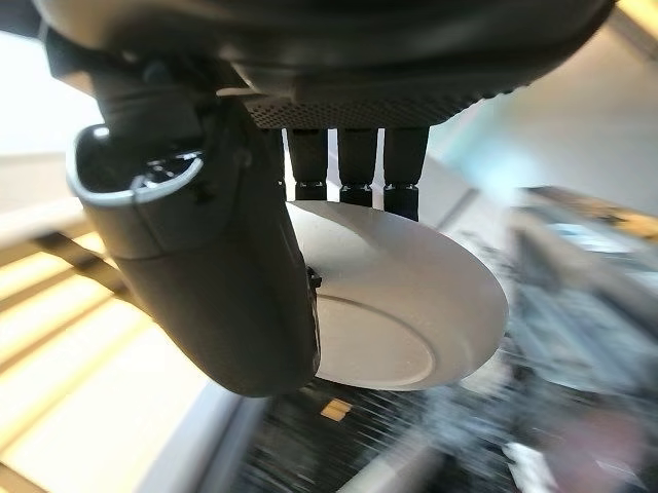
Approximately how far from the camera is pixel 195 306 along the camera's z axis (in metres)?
0.061

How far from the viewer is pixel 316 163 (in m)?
0.123

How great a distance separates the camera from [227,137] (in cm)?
4.9

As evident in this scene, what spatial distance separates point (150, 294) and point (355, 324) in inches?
3.08

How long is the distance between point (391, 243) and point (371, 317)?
1.24 inches

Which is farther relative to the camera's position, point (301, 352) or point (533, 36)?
point (301, 352)

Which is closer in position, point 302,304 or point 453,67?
point 453,67

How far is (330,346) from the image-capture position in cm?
14.3

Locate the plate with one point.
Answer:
(411,309)

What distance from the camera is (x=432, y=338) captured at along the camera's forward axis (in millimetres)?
119

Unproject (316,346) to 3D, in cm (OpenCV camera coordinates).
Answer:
(-0.4, 2.7, 9.4)

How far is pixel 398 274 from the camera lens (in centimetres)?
10.2

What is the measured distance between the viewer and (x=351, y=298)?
0.358ft

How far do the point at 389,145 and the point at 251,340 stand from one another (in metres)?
0.088

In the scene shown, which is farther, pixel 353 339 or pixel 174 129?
pixel 353 339

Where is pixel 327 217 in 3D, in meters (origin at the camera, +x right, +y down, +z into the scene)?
(0.000, -0.013, 0.101)

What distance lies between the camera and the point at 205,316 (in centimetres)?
6.3
